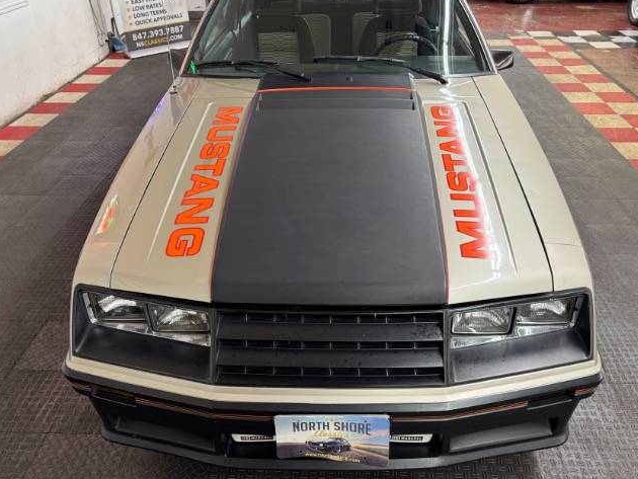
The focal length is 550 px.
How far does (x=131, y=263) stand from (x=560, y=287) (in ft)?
4.07

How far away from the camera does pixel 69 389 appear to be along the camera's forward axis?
2.36 metres

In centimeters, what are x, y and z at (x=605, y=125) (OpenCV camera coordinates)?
(248, -99, 470)

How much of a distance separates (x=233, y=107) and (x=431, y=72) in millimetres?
905

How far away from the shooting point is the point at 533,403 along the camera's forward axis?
1562 millimetres

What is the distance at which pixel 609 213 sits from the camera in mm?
3474

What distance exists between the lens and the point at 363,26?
271cm

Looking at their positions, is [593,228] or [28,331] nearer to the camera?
[28,331]

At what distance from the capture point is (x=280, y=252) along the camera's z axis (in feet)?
5.21

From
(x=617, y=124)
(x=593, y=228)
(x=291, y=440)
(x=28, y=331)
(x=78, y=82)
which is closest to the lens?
(x=291, y=440)

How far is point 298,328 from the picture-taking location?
1524 mm

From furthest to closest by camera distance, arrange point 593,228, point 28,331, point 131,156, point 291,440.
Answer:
1. point 593,228
2. point 28,331
3. point 131,156
4. point 291,440

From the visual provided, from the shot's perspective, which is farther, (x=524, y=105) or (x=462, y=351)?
(x=524, y=105)

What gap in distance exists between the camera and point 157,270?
5.25 feet

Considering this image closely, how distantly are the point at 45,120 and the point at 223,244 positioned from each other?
14.2 ft

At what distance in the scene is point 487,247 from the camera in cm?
160

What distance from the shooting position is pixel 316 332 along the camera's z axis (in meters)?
1.52

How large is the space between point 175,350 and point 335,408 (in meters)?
0.49

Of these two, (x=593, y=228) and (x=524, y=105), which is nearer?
(x=593, y=228)

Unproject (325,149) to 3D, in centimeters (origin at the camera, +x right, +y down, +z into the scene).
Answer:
(2, -32, 199)

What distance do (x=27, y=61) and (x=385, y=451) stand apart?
17.8 feet

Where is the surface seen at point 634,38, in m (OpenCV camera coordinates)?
(4.12, -2.62, 7.07)

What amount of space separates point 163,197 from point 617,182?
3.26 meters
